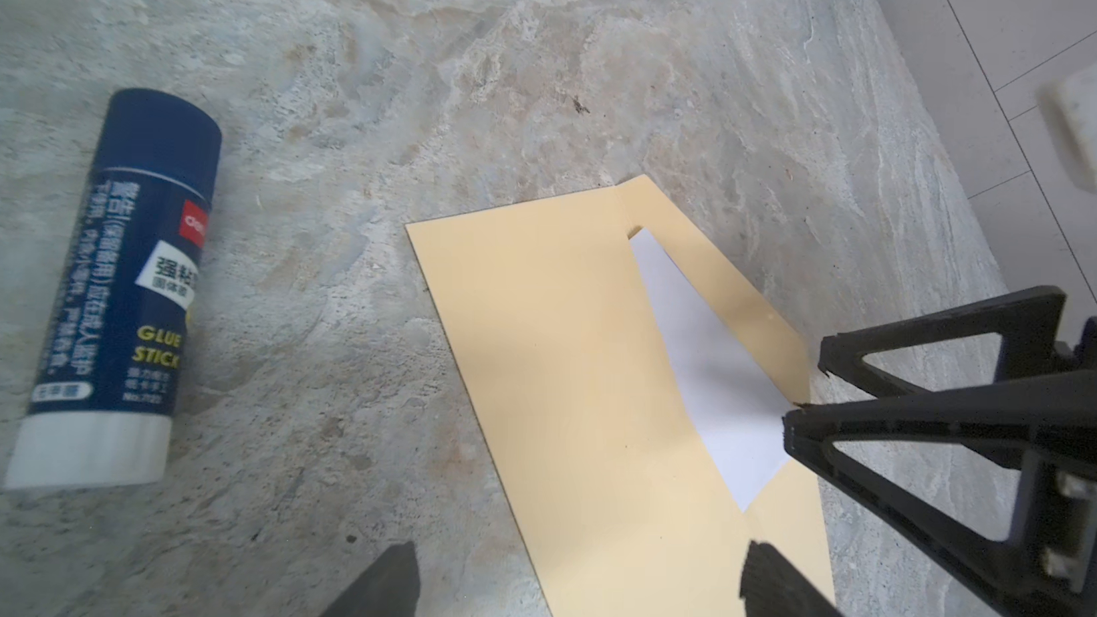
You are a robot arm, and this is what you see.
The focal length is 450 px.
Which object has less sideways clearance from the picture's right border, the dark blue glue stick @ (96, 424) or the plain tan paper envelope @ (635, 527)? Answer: the plain tan paper envelope
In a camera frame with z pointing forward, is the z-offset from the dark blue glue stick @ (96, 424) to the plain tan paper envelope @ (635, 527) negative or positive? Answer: positive
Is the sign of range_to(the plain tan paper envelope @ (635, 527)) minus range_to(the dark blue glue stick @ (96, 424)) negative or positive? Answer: positive
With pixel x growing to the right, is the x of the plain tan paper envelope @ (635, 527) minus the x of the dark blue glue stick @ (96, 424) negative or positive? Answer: positive
